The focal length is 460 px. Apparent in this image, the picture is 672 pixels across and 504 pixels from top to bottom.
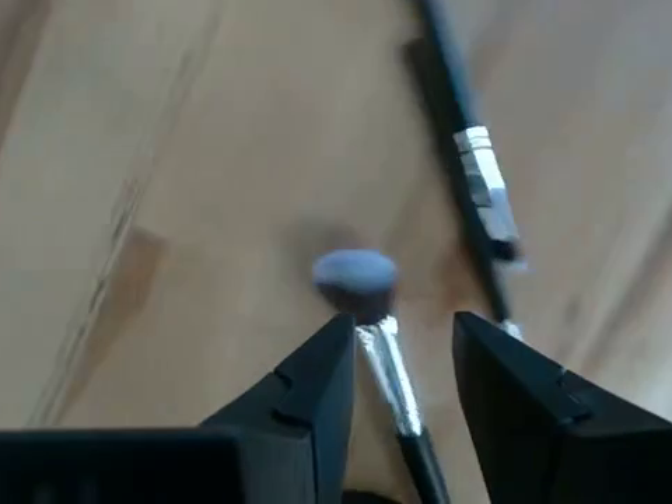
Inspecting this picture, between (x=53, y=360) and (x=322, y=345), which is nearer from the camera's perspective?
(x=322, y=345)

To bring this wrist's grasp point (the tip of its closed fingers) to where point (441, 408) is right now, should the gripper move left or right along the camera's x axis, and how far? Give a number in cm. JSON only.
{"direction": "right", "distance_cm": 2.3}

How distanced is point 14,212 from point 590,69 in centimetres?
19.9

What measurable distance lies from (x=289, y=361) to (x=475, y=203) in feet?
0.33

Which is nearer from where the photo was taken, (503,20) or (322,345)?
(322,345)

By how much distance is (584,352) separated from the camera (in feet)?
0.56

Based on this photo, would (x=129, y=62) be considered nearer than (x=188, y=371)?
Yes

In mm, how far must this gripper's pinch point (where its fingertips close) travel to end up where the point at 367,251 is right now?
54

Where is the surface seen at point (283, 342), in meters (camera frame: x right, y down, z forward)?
(-0.019, 0.033, 0.165)

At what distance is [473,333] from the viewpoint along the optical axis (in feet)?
0.29

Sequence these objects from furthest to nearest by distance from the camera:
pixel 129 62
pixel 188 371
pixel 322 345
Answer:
1. pixel 188 371
2. pixel 129 62
3. pixel 322 345

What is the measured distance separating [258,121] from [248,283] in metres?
0.06

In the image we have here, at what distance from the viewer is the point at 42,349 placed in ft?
0.53

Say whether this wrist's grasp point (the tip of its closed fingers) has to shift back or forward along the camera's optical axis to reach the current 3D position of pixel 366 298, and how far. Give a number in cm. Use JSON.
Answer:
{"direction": "forward", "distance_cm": 4.6}

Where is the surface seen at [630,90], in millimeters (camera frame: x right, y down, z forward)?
(105, -58, 153)

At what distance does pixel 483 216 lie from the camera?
15.4 centimetres

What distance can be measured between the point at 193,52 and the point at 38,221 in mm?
75

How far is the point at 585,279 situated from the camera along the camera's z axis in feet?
0.54

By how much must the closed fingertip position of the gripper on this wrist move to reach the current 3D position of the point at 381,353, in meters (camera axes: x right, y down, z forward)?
(-0.001, 0.018, 0.053)

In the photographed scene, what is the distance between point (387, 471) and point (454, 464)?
1.07 inches

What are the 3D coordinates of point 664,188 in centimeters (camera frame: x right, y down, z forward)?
(12.3, -2.4, 16.0)

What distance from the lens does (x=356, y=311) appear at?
0.16 m

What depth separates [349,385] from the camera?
9.0cm

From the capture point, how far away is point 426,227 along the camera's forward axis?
0.522 feet

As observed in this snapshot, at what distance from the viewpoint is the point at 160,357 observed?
16.4cm

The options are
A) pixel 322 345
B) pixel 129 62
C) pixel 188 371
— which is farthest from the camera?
pixel 188 371

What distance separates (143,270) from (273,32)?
9.0cm
